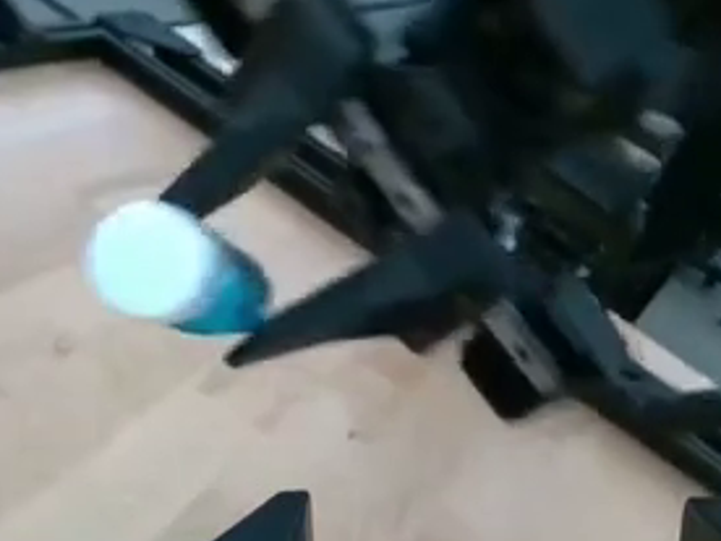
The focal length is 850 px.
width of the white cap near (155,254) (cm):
2.4
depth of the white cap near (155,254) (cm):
16.8
